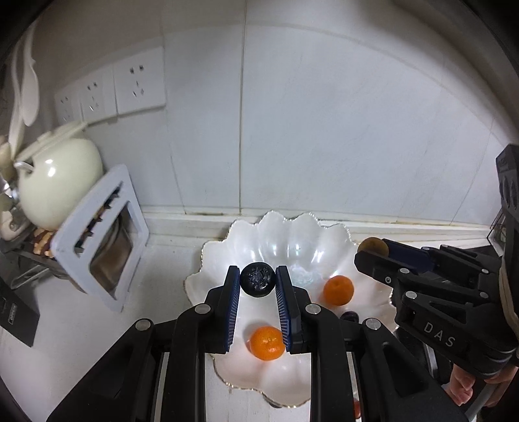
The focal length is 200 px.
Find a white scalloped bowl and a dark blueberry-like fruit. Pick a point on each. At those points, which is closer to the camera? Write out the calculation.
White scalloped bowl: pixel (279, 240), depth ≈ 32.8 cm
Dark blueberry-like fruit: pixel (258, 283), depth ≈ 11.3 cm
Depths: 11.3 < 32.8
Closer: dark blueberry-like fruit
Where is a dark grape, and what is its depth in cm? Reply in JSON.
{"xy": [350, 315], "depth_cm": 23.5}
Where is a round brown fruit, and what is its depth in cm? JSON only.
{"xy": [373, 247], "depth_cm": 14.1}
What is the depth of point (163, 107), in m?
0.228
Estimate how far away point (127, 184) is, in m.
0.267
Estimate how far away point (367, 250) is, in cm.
13.8
